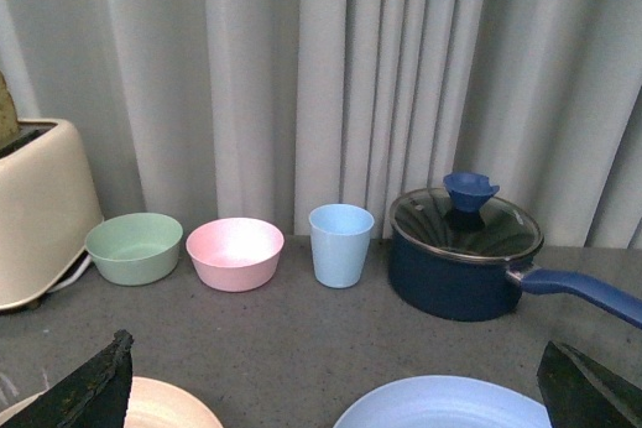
- are your jaws left of the long handle?
= yes
- Toward which side of the frame must the long handle be moved to get to the lidded dark blue pot at (464, 252)? Say left or right.
= left
- Moving forward 40cm, would the gripper's fingertips stop short of the long handle?
= no
